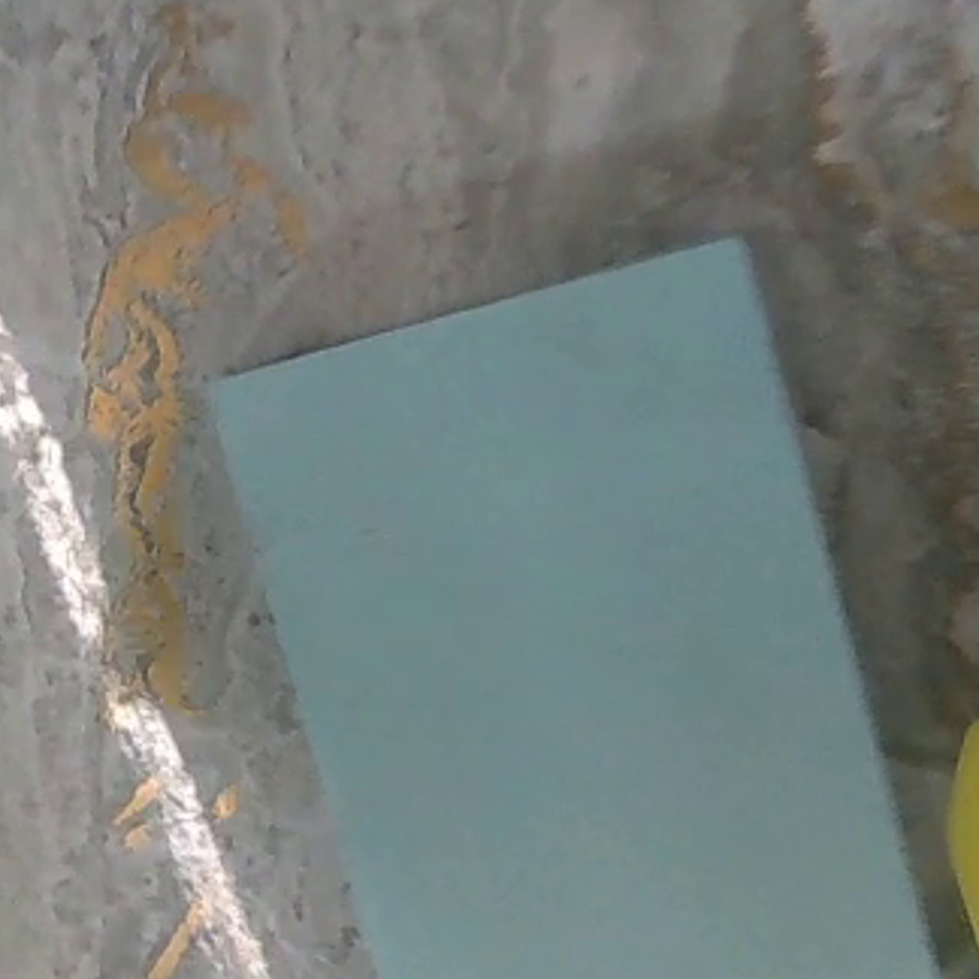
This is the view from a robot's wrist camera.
### how far is the hand from the pale blue flat rectangular block at the finger tips
(A) 2 inches
(B) 1 inch
(B) 1 inch

